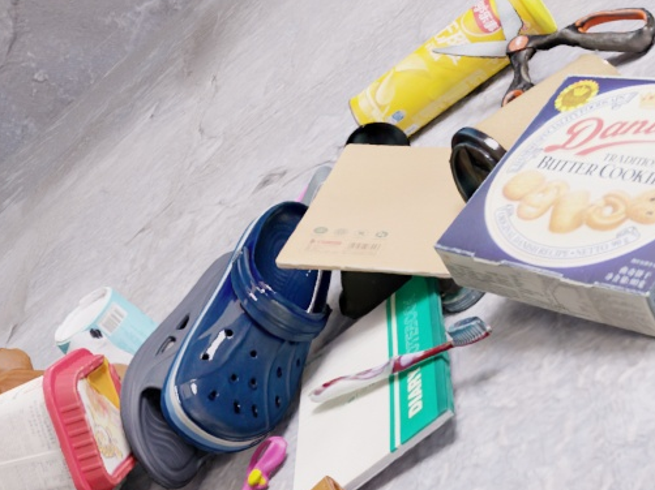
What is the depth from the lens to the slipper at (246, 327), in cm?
98.6
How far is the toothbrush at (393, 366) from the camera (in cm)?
87.4
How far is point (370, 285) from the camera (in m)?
1.056
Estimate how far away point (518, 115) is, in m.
0.894
